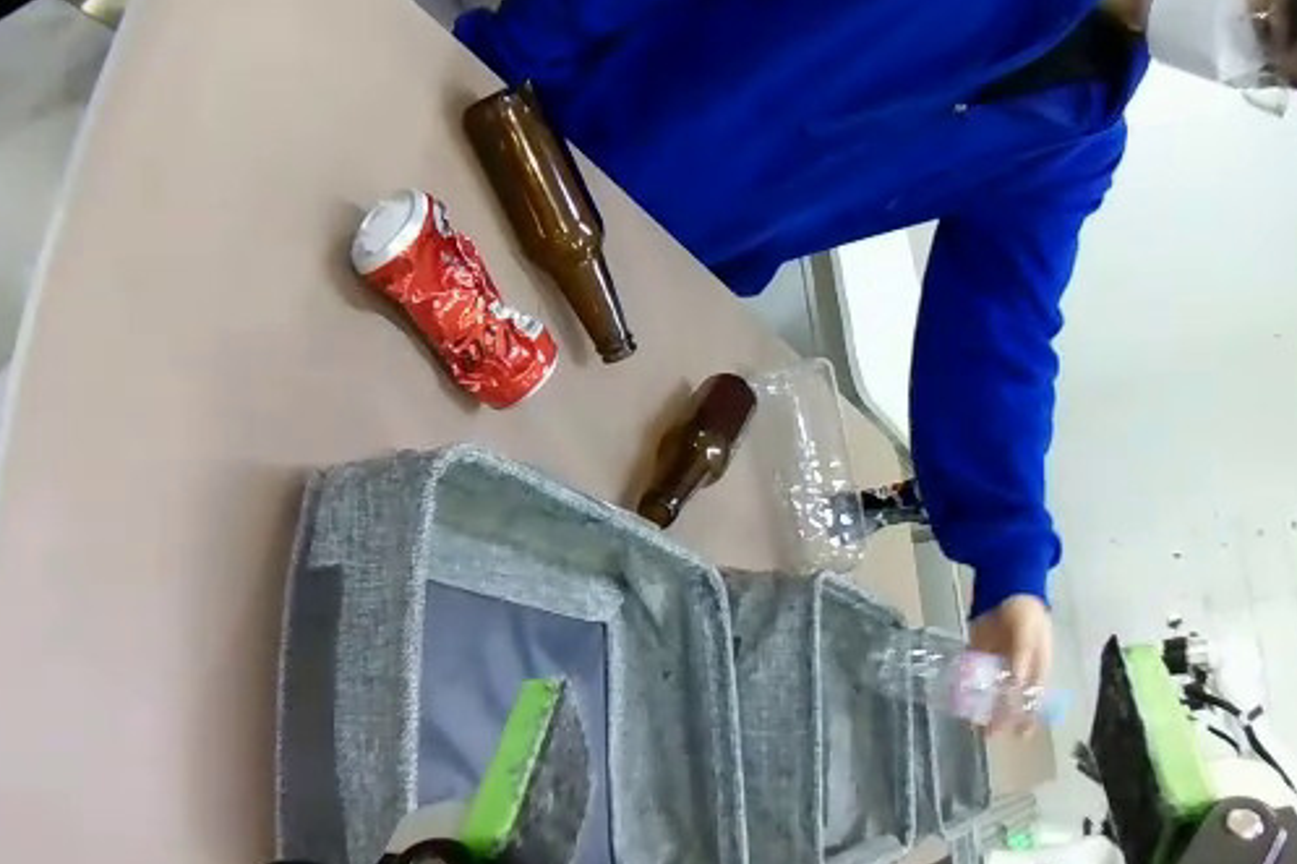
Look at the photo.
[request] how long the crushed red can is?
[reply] approx. 5.0 inches
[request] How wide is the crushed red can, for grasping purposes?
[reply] approx. 1.7 inches
